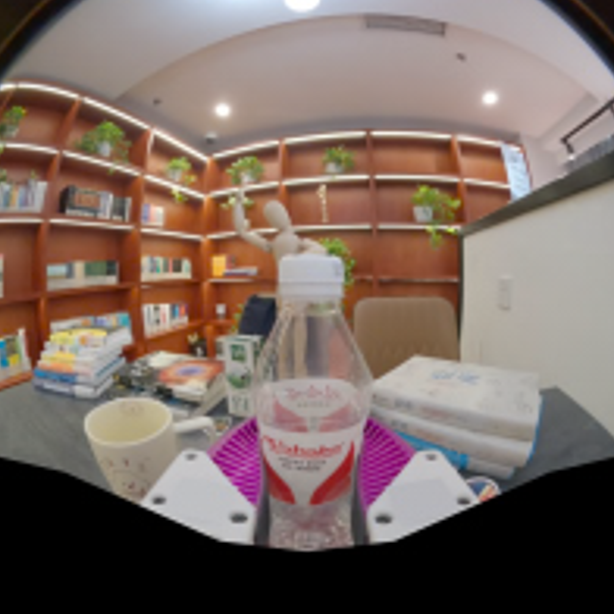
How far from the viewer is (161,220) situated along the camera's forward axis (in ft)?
6.589

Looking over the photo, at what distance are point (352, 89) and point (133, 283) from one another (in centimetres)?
219.8

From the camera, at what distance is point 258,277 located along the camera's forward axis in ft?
8.319

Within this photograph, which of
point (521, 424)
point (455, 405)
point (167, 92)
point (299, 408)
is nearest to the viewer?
point (299, 408)

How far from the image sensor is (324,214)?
2.256 meters

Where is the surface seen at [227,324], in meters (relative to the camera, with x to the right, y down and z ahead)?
(-0.806, 0.174, 2.689)

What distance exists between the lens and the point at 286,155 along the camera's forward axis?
2254 millimetres

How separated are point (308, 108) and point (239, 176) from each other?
0.912 metres

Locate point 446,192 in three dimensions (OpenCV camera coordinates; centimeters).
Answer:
(121.7, -99.5, 201.8)

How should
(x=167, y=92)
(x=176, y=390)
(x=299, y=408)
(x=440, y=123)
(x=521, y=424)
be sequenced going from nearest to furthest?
(x=299, y=408)
(x=521, y=424)
(x=176, y=390)
(x=167, y=92)
(x=440, y=123)

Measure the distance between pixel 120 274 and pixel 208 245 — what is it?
3.182 ft

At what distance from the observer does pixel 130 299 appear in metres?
1.725

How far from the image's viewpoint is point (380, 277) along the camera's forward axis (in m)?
2.205

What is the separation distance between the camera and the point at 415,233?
6.987 feet

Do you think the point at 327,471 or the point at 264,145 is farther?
the point at 264,145

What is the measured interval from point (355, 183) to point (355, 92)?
0.837 meters

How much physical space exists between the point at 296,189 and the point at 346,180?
488mm

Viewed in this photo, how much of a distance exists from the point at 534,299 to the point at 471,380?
39.8 cm

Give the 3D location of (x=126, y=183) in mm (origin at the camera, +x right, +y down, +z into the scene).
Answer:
(-1416, -964, 1632)

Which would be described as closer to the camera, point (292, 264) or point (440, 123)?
point (292, 264)

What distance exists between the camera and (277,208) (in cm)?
34.8

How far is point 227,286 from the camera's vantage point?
8.873 feet

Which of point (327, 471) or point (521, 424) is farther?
point (521, 424)
